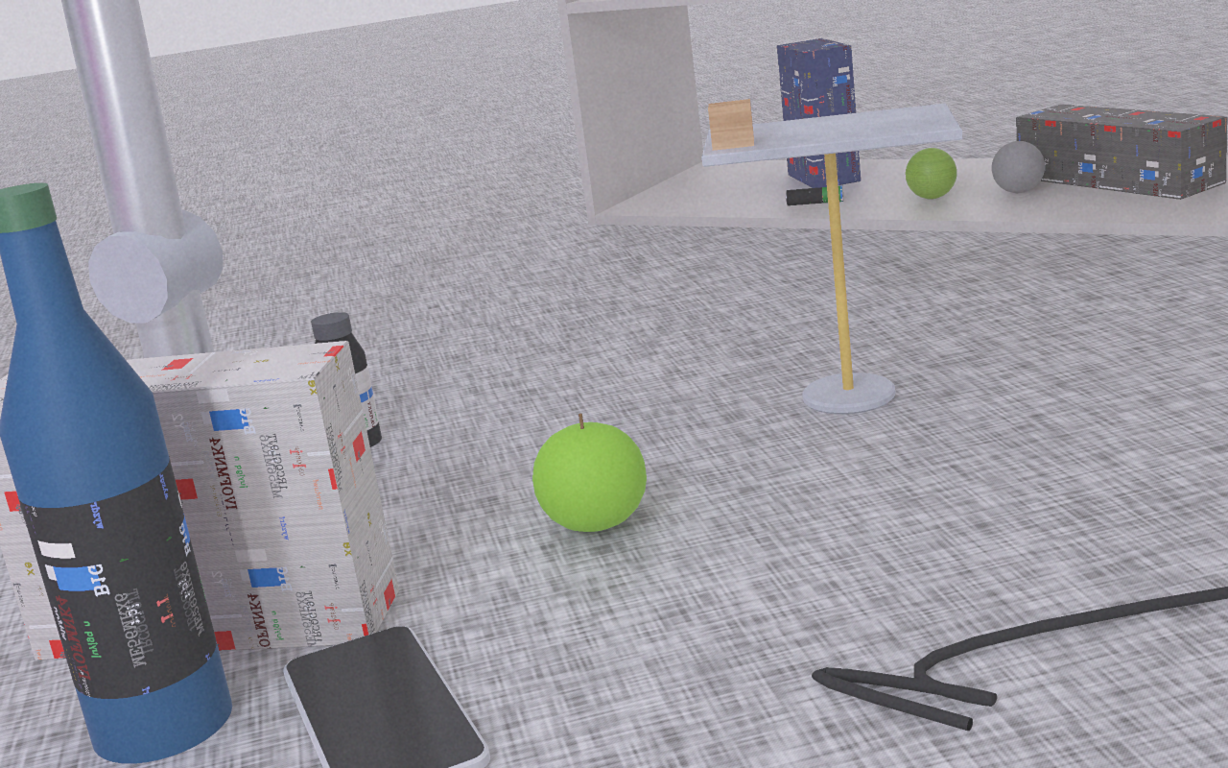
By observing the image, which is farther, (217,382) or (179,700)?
(217,382)

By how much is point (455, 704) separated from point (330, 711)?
68mm

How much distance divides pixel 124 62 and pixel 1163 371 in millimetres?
796

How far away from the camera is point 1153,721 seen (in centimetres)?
67.6

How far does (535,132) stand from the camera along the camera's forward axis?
7.969ft

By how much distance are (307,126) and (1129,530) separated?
227.6 centimetres

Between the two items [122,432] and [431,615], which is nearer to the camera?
[122,432]

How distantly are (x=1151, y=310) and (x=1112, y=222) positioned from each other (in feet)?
0.813

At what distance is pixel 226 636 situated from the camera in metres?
0.855

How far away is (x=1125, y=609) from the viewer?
30.01 inches

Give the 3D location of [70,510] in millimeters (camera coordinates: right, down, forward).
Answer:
(-268, 62, 706)

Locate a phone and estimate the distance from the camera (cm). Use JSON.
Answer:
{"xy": [383, 706], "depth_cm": 76.2}

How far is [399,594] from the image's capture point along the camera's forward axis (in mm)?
899

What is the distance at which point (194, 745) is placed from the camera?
0.764 metres

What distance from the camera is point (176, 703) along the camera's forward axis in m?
0.753

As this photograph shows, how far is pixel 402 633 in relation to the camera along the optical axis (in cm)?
83.5

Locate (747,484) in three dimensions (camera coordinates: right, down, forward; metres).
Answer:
(0.092, 0.069, 0.986)

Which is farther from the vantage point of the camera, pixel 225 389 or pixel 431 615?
pixel 431 615
